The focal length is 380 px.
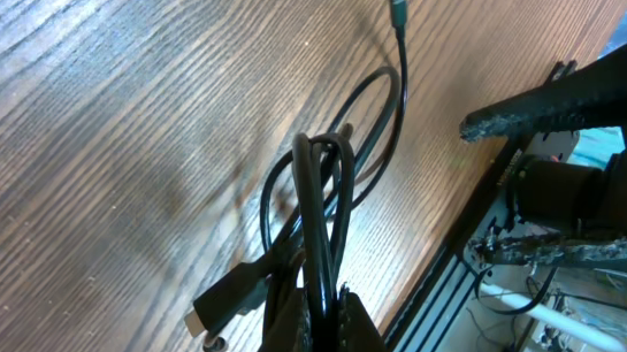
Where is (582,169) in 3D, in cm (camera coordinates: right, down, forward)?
(23.0, -0.5, 30.6)

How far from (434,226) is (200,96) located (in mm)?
240

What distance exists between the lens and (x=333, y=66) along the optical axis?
0.270m

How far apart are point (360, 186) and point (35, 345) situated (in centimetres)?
22.7

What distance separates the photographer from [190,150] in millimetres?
233

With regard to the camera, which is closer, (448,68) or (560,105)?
(560,105)

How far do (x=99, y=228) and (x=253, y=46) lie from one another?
142mm

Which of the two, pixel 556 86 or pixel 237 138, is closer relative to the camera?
pixel 556 86

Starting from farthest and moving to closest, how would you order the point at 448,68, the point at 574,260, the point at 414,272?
the point at 414,272, the point at 448,68, the point at 574,260

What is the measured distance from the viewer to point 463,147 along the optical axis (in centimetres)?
35.2

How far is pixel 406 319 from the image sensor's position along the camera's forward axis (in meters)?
0.339

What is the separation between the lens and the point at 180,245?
240mm

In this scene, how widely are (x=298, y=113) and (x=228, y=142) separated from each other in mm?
53

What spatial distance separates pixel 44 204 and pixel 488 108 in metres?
0.219

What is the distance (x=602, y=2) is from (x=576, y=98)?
449 mm

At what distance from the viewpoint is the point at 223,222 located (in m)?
0.251

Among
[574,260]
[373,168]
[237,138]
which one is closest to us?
[574,260]

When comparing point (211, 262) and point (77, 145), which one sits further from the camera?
point (211, 262)

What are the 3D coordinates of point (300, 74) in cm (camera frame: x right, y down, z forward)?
(-0.9, -7.0, 25.9)

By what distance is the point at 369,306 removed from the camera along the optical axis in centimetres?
32.9

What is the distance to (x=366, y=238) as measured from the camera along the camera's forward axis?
31.4 centimetres

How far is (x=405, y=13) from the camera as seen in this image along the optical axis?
285mm

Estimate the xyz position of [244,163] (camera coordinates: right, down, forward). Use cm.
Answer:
(-4.6, -0.8, 25.1)
